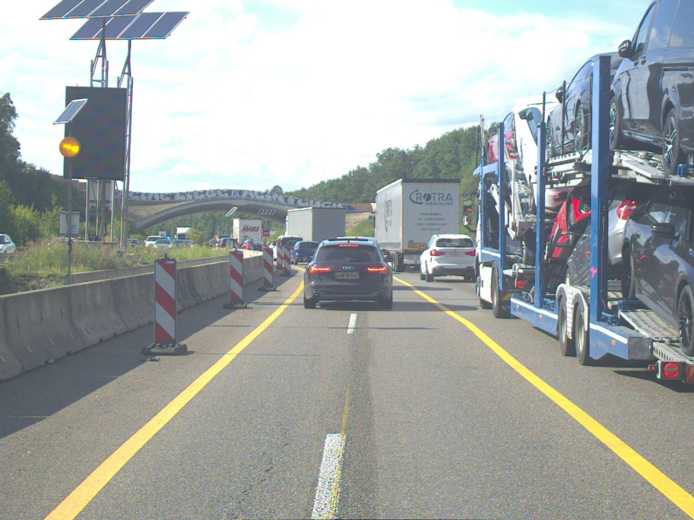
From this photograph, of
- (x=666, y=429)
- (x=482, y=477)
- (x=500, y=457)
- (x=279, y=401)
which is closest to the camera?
(x=482, y=477)

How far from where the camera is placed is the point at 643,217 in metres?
17.5

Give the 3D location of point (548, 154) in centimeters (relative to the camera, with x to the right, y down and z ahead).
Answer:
(343, -177, 2522)

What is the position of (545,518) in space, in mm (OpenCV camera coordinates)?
(1085, 1408, 8123)

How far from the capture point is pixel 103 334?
19715mm

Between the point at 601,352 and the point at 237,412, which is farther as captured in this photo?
the point at 601,352

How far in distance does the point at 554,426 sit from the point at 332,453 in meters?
2.34

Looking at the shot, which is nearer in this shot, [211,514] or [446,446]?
[211,514]

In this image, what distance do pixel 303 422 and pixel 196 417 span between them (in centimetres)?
91

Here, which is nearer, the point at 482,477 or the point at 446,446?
the point at 482,477

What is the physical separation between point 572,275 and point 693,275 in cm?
891

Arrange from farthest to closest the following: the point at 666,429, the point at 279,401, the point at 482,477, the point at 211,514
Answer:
1. the point at 279,401
2. the point at 666,429
3. the point at 482,477
4. the point at 211,514

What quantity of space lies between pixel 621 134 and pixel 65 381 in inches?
251

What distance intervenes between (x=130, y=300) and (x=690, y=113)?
11279mm

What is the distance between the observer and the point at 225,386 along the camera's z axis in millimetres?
14798

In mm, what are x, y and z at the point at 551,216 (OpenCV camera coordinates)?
(3421, -724, 24894)

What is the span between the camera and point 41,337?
1679cm

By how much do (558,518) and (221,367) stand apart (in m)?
9.17

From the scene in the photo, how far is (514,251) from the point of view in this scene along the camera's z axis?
2613 cm

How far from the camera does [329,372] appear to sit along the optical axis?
53.6ft

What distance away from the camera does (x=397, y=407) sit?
518 inches

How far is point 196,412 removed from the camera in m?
12.7

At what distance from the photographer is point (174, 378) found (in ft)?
51.6
